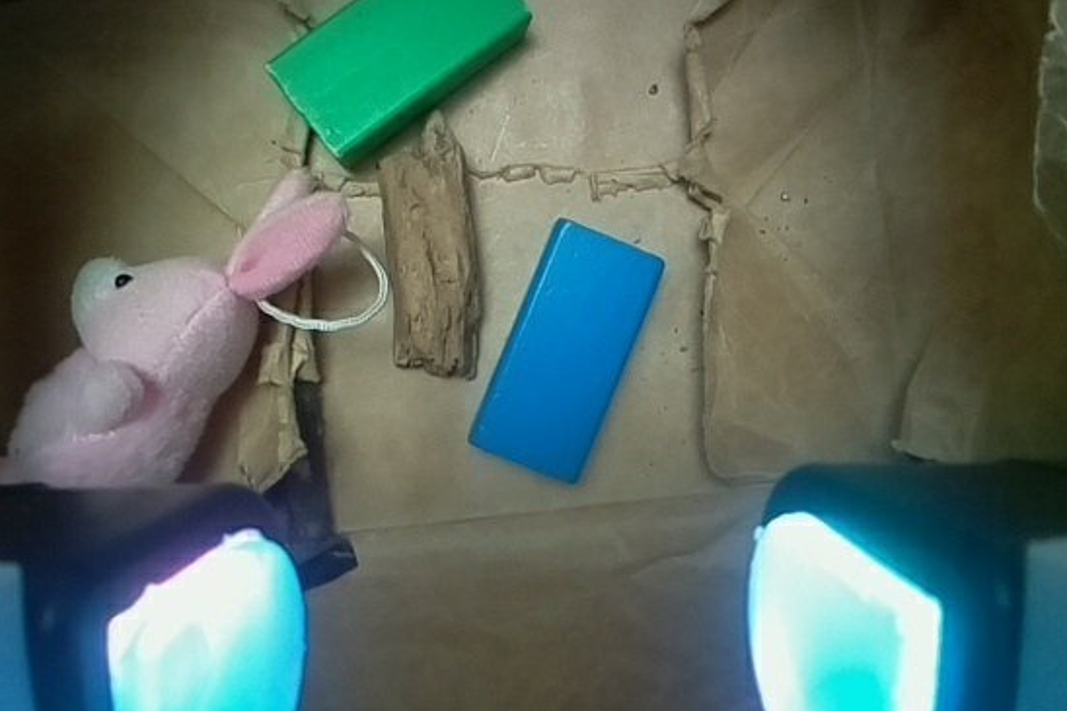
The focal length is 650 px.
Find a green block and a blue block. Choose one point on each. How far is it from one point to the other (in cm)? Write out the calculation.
Green block: at (396, 49), depth ≈ 15.5 cm
Blue block: at (594, 283), depth ≈ 15.9 cm
Difference in the image plane ≈ 7.5 cm
Depth difference = 15.9 - 15.5 = 0.4 cm
Total distance = √(difference in the image plane² + depth difference²) = √(7.5² + 0.4²) = 7.5 cm
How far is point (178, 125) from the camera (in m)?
0.169
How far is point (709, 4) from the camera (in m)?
0.151
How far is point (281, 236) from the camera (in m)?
0.137
